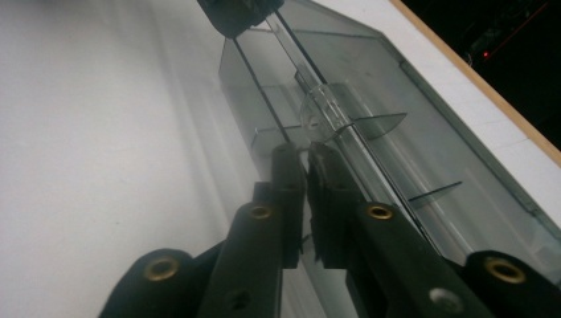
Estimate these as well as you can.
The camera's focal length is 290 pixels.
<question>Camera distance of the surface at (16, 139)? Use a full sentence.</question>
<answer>The surface at (16, 139) has a depth from the camera of 13.1 cm.</answer>
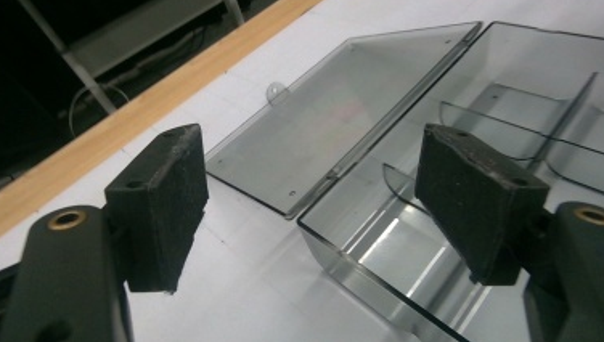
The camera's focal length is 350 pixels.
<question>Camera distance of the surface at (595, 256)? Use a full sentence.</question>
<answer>The surface at (595, 256) has a depth from the camera of 6.1 cm.</answer>
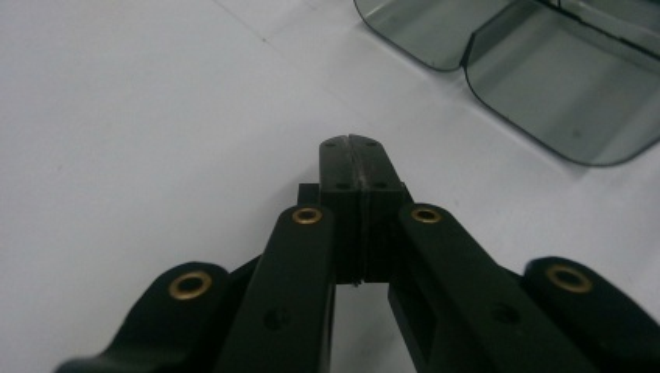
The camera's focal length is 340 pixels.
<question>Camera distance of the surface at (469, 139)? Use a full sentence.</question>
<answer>The surface at (469, 139) has a depth from the camera of 12.3 cm.</answer>
